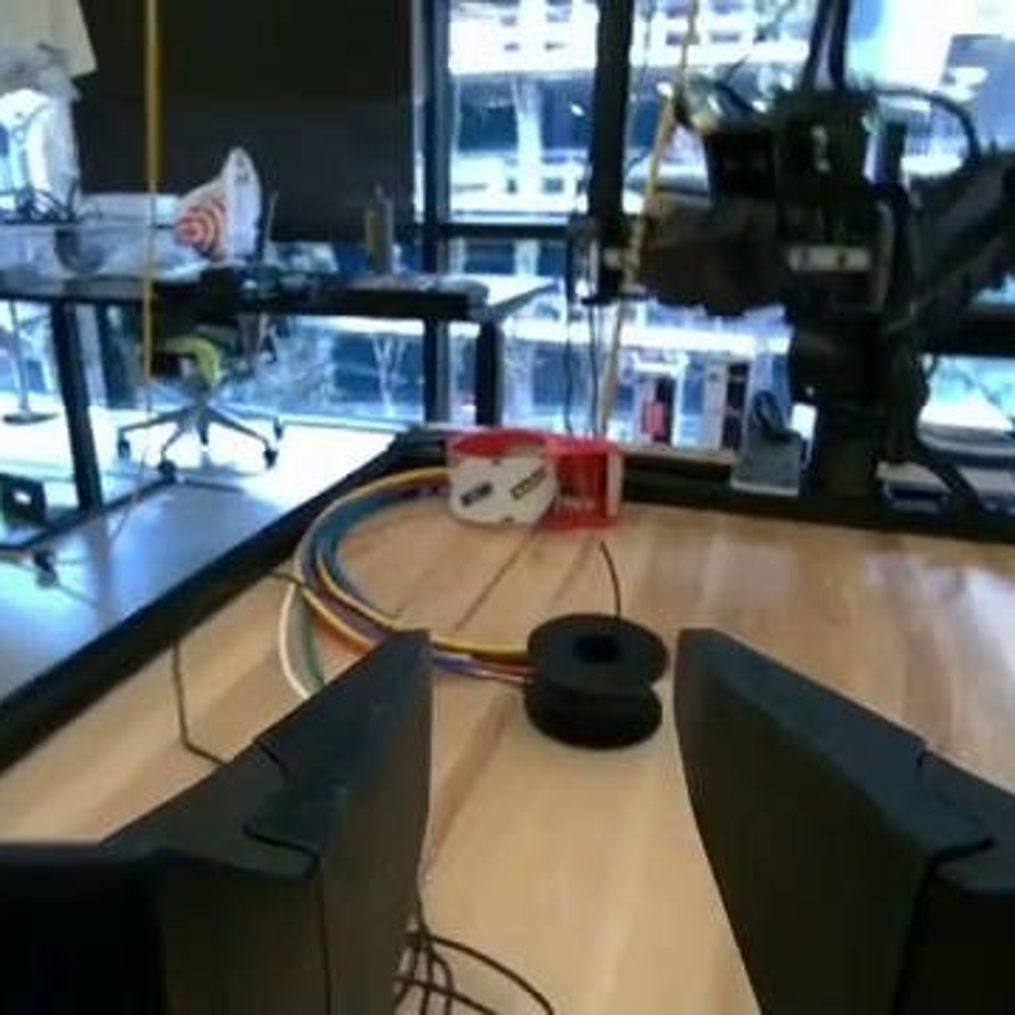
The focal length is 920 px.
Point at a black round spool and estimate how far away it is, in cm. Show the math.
Pixel: (596, 652)
Opposite edges: (532, 678), (653, 685)
Apparent size = sqrt((653 - 532)**2 + (685 - 678)**2) = 121 px
Physical size ~ 5.5 cm
Depth = focal length * physical size / apparent size = 920 * 5.5 / 121 = 41.8 cm
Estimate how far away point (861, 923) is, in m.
0.06
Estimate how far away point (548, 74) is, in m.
3.16
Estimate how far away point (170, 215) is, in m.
3.18
